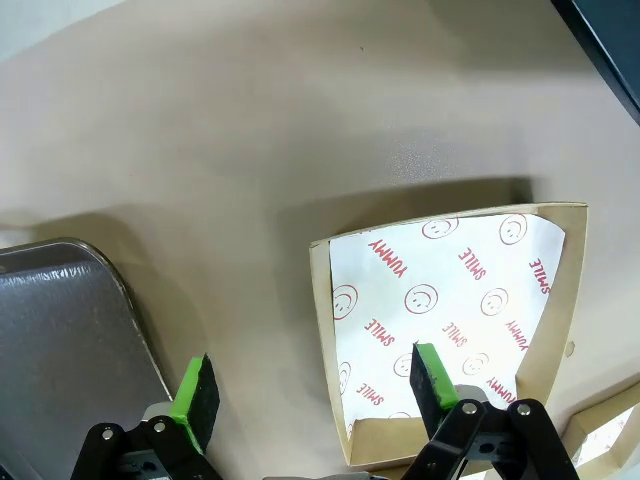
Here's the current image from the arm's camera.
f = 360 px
Depth of the spot at 345,213 from the viewer? (in centimetres)
Answer: 16.5 cm.
The large dark tray at pixel 59,340: how much farther than the spot at 320,18? (in centimetres)
Answer: 4.8 cm.
how far away is the spot at 209,74 from the camera in this shot
(in centimetres)
Answer: 14.1 cm.
Any idea how far the large dark tray at pixel 59,340 is from the empty box at pixel 450,319? (in centimetres)
Answer: 23.8 cm.
